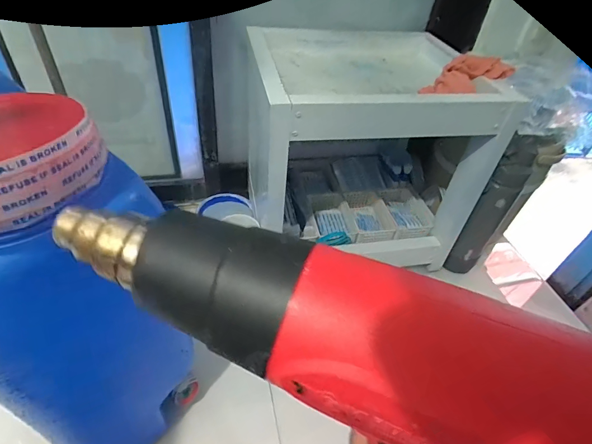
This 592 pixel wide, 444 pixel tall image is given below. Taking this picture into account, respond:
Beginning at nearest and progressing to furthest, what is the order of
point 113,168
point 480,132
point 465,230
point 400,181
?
point 113,168
point 480,132
point 465,230
point 400,181

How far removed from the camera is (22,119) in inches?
8.93

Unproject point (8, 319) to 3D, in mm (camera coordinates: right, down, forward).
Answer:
(-190, 64, 241)

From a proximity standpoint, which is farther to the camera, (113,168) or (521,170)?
(521,170)

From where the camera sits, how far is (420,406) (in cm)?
12.9

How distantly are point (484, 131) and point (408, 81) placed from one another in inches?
5.88

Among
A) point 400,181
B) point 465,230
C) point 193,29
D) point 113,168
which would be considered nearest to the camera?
point 113,168

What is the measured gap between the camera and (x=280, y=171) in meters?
0.48

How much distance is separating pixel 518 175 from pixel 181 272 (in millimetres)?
608

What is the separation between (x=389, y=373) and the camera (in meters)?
0.13

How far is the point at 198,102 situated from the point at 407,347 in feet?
2.06

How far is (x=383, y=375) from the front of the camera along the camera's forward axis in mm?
134

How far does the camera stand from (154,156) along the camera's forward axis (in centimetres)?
73.2

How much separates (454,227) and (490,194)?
0.09 metres

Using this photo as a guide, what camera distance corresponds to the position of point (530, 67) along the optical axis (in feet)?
2.38

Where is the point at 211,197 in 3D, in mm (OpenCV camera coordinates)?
(-188, -55, 806)

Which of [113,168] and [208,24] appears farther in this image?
[208,24]

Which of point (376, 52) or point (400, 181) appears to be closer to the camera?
point (376, 52)

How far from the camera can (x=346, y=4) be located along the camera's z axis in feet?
2.33

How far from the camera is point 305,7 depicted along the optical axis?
3.463 ft

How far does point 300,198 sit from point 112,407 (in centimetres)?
46.6

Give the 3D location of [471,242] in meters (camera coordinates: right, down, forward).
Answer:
(0.328, 0.038, 0.676)

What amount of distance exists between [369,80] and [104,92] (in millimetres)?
461
